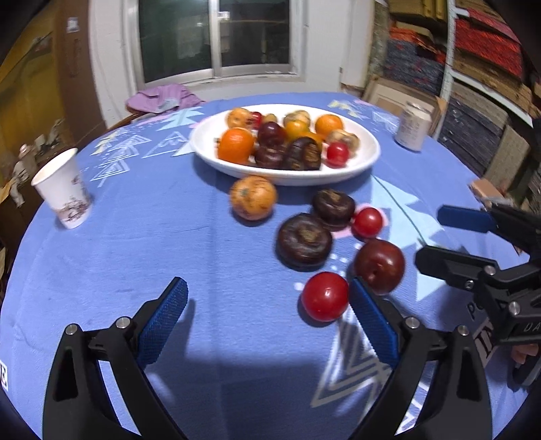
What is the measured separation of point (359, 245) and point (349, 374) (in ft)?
0.348

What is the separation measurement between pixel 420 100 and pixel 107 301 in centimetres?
149.6

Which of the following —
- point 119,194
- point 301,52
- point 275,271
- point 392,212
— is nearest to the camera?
point 275,271

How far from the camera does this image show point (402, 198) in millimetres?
213

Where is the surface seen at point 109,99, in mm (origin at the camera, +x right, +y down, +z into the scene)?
(-1001, -785, 849)

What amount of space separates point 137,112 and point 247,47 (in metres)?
0.840

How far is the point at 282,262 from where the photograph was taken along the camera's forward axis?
0.157 meters

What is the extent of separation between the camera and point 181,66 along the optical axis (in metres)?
1.012

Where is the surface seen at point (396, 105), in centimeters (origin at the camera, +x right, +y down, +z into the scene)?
(84.2, -76.7, 100.6)

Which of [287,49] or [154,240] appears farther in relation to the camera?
[287,49]

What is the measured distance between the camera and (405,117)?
0.954ft

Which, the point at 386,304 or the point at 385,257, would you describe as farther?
the point at 385,257

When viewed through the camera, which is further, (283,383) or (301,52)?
(301,52)

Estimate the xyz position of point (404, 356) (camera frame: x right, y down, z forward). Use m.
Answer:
(0.045, 0.044, 0.047)

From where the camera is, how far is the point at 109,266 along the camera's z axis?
0.147 m

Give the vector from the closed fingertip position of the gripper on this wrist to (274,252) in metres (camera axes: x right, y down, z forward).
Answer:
(0.006, -0.012, 0.033)

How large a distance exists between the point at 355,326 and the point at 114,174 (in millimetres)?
365

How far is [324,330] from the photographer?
4.69 inches

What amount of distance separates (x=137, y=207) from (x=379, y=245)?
0.781 ft

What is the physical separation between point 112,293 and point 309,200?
0.204 meters

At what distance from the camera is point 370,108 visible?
485 mm

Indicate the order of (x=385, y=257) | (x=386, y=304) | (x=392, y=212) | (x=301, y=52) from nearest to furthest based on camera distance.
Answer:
(x=386, y=304)
(x=385, y=257)
(x=392, y=212)
(x=301, y=52)

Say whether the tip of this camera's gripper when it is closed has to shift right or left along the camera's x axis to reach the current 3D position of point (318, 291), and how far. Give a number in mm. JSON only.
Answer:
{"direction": "right", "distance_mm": 29}

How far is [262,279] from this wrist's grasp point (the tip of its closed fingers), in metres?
0.018

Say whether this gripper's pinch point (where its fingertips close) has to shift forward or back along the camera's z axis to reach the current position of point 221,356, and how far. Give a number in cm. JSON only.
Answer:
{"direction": "back", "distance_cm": 2.3}

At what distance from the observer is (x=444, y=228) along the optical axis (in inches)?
6.99

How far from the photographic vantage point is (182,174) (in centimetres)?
24.3
